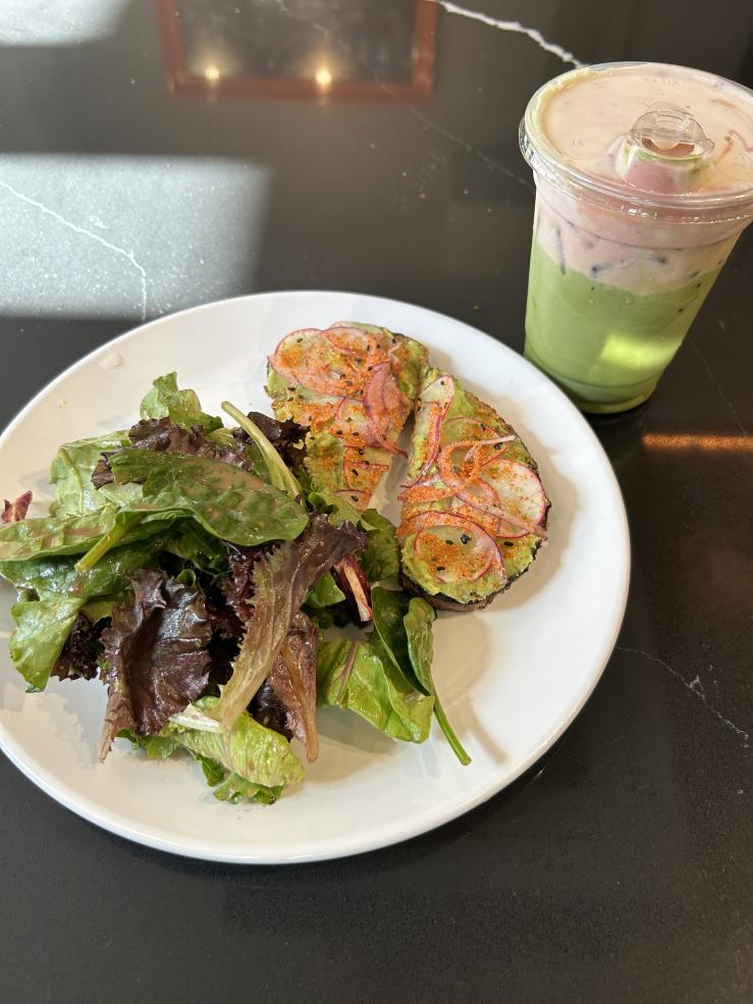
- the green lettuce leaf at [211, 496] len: 7.7 cm
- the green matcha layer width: 7.2 cm
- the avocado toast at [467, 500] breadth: 6.3 cm
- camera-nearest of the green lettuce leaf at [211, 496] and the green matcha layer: the green lettuce leaf
